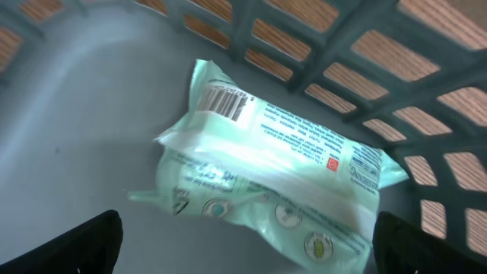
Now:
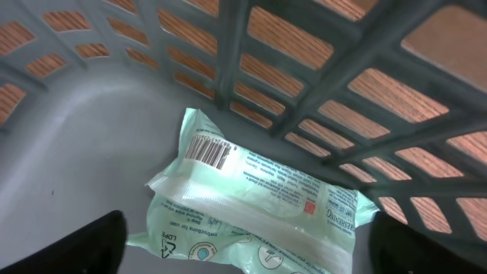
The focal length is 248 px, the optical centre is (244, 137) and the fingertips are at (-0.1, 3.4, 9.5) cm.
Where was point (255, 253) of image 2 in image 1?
[271, 211]
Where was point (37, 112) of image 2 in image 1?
[36, 62]
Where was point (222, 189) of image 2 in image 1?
[238, 142]
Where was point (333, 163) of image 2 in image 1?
[358, 119]
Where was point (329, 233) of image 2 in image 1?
[353, 191]
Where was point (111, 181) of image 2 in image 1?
[118, 137]
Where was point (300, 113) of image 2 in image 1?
[327, 54]
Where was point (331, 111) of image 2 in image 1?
[363, 51]
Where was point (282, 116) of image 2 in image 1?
[306, 61]
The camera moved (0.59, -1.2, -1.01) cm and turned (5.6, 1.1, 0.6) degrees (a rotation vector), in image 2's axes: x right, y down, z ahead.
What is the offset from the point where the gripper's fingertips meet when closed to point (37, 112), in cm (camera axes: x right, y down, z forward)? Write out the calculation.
In image 1: (36, 62)
Lens distortion: small
With the camera's turn undone = (36, 62) rotated by (-5.6, -1.1, -0.6) degrees = (32, 89)
Shift in y = 89 - 112 = -23 px
Pixels from centre = 89 - 137 = -48 px
Depth = (focal length × move down - pixels from centre × move ahead) / shift = (248 × (-1.2) - (-48) × (-1.01)) / (-23) = (-297.6 - 48.48) / (-23) = -346.08 / (-23) = 15.0 cm
Right of the camera ≈ -12.7 cm
Down from the camera ≈ -1.6 cm
Offset = (right, down, depth) - fingertips = (-12.7, -1.6, 15.0) - (-0.1, 3.4, 9.5) = (-12.6, -5.0, 5.5) cm
Between the fingers? no
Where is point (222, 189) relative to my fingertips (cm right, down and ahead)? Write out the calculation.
In image 1: (238, 142)
Lens distortion: small
With the camera's turn undone = (238, 142) rotated by (-5.6, -1.1, -0.6) degrees = (233, 166)
Shift in y = 166 - 189 = -23 px
Pixels from centre = 166 - 137 = 29 px
Depth = (focal length × move down - pixels from centre × move ahead) / shift = (248 × (-1.2) - 29 × (-1.01)) / (-23) = (-297.6 - (-29.29)) / (-23) = -268.31 / (-23) = 11.7 cm
Right of the camera = (x - centre x) × depth / focal length = (222 - 244) × 11.7 / 248 = -1.0 cm
Down from the camera = (y - centre y) × depth / focal length = (189 - 137) × 11.7 / 248 = 2.5 cm
Offset = (right, down, depth) - fingertips = (-1.0, 2.5, 11.7) - (-0.1, 3.4, 9.5) = (-0.9, -0.9, 2.2) cm
Between the fingers? no
